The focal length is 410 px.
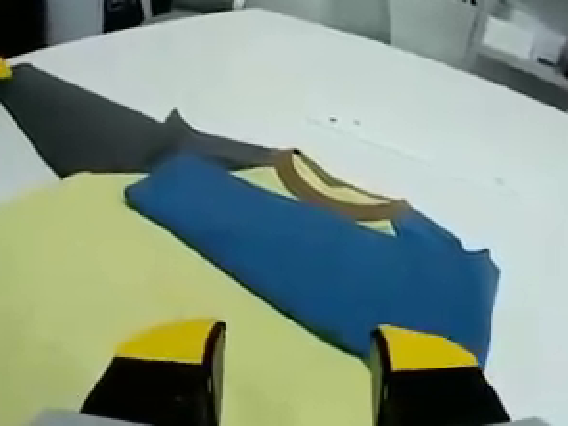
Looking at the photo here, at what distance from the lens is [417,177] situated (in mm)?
421

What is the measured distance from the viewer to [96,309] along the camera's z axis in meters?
0.22

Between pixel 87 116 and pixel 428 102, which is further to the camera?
pixel 428 102

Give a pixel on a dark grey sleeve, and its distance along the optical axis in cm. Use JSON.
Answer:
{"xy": [81, 123], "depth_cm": 38.4}

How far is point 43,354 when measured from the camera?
0.19m

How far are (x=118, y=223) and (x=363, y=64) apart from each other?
0.63 metres

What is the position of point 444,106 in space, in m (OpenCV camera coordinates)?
(0.277, -0.176, 0.641)

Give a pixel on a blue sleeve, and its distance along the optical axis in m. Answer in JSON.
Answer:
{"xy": [321, 258], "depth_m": 0.291}

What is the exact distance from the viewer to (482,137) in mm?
559

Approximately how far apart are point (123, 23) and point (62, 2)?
40.4cm

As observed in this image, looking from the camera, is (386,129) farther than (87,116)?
Yes

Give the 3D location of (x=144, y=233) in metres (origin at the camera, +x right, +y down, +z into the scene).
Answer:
(-0.099, 0.017, 0.280)

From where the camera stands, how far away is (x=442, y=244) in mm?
323

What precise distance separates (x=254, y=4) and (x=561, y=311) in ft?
8.23

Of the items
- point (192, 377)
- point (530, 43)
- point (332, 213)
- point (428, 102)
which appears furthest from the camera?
point (530, 43)

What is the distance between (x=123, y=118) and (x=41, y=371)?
0.986ft

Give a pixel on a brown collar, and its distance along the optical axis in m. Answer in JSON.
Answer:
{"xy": [321, 181], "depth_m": 0.372}

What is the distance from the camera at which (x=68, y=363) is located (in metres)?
0.19

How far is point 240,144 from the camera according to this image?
396mm

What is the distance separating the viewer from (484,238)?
1.148 ft
